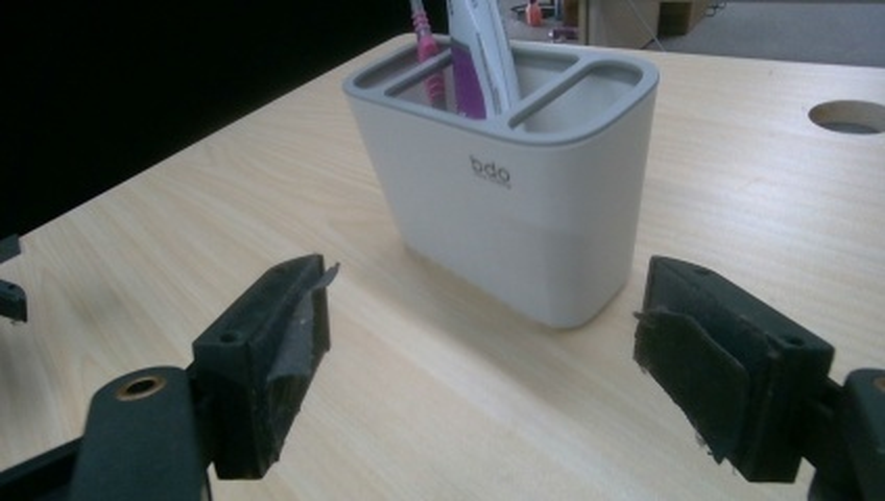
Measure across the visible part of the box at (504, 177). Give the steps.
Physical span ≈ 13.6 cm
Opposite edges: (372, 159), (638, 197)
Span in the image = √((638 − 372)² + (197 − 159)²) = 269 px
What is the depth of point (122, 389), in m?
0.062
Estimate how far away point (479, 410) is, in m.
0.211
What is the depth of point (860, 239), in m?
0.238
